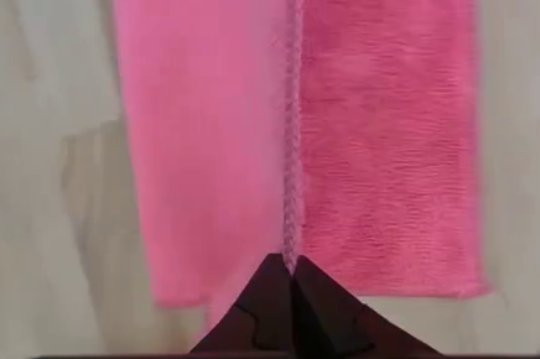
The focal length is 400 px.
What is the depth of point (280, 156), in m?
0.184
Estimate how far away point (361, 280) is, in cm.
17.8
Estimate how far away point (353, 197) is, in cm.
17.6
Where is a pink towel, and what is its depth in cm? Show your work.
Pixel: (211, 56)
Opposite edges: (131, 147), (474, 133)
Size in pixels = √((474 − 131)² + (147 − 133)²) = 343 px
Actual size ≈ 15.9 cm
Depth = focal length × actual size ÷ size in pixels = 400 × 15.9 ÷ 343 = 18.5 cm
